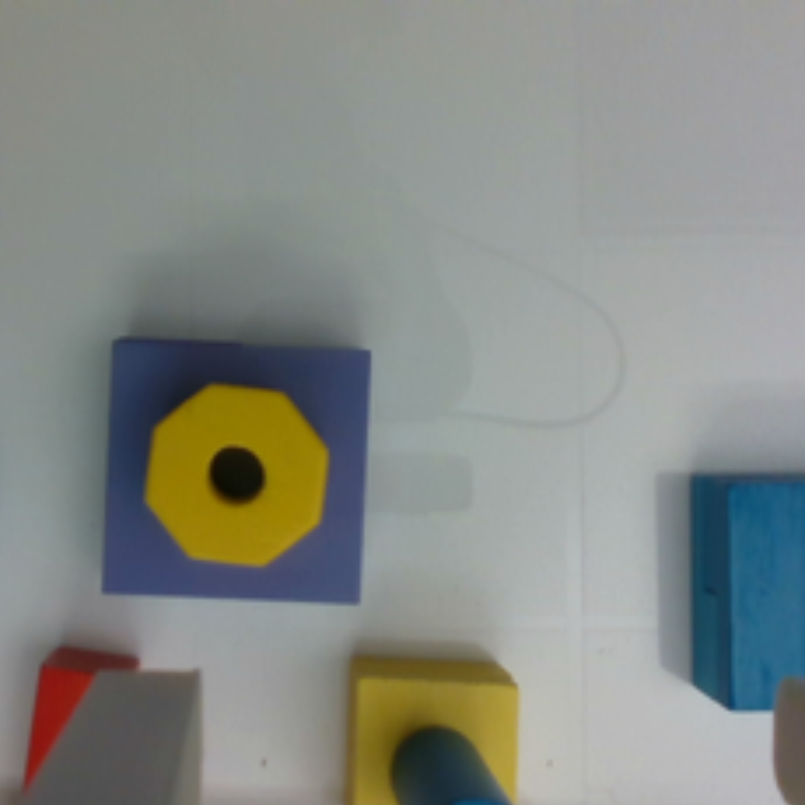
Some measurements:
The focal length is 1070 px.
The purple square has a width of 7.8 cm.
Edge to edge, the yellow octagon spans 4.8 cm.
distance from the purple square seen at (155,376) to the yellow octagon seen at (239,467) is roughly 4.0 cm
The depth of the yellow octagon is 32.1 cm.
